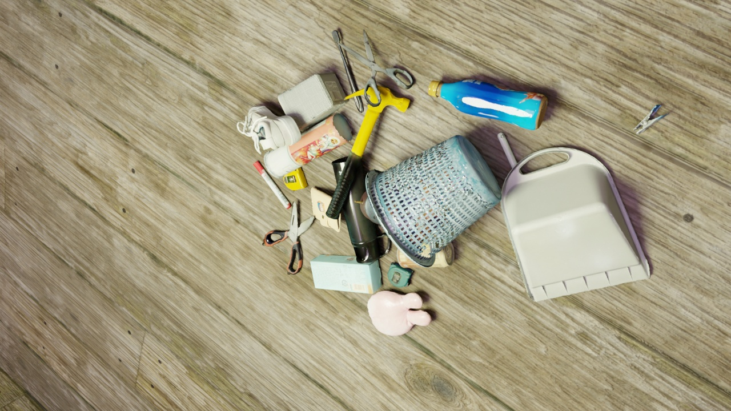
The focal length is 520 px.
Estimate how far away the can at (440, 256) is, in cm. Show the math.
Edges: (397, 260), (454, 254)
True size parallel to the image plane ≈ 12.6 cm
Size in the image = √((454 - 397)² + (260 - 254)²) = 57 px
Distance = focal length × true size / size in the image = 520 × 12.6 / 57 = 114.9 cm
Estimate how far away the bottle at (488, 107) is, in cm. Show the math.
Edges: (428, 89), (544, 114)
True size parallel to the image plane ≈ 22.1 cm
Size in the image = √((544 - 428)² + (114 - 89)²) = 119 px
Distance = focal length × true size / size in the image = 520 × 22.1 / 119 = 96.6 cm
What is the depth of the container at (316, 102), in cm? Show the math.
Edges: (285, 114), (340, 83)
True size parallel to the image plane ≈ 13.8 cm
Size in the image = √((340 - 285)² + (114 - 83)²) = 63 px
Distance = focal length × true size / size in the image = 520 × 13.8 / 63 = 113.9 cm
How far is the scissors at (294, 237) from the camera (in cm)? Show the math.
Edges: (298, 203), (263, 244)
True size parallel to the image plane ≈ 14.0 cm
Size in the image = √((298 - 263)² + (244 - 203)²) = 54 px
Distance = focal length × true size / size in the image = 520 × 14.0 / 54 = 134.8 cm
